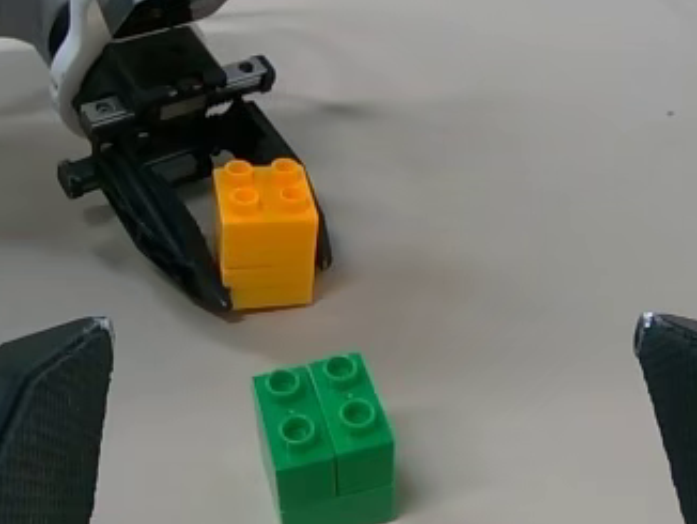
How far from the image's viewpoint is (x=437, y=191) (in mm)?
336

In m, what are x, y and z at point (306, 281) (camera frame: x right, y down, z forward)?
(-0.014, 0.006, 0.288)

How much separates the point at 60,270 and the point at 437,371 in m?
0.143

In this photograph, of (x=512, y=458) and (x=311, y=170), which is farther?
(x=311, y=170)

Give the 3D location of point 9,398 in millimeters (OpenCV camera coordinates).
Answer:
(-30, 12, 72)

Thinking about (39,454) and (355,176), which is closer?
(39,454)

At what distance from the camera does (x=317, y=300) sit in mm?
293

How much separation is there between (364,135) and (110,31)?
0.409ft

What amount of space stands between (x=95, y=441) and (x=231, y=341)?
0.188 m

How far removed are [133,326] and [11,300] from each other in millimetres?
50

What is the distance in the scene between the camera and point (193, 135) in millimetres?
334

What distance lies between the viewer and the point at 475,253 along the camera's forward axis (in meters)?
0.307

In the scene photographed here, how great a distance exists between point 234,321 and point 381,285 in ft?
0.173

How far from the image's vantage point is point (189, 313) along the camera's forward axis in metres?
0.290

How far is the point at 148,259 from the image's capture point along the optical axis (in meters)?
0.307

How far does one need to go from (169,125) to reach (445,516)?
182mm

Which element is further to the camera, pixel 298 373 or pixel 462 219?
pixel 462 219

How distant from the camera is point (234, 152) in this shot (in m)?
0.341

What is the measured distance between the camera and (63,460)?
81 millimetres

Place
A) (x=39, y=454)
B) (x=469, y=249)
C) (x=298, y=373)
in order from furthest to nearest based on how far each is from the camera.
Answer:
(x=469, y=249) > (x=298, y=373) > (x=39, y=454)

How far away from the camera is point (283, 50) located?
0.420m

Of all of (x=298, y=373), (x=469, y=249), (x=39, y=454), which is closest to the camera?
(x=39, y=454)

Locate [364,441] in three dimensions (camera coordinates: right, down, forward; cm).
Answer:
(0.4, 4.5, 21.0)
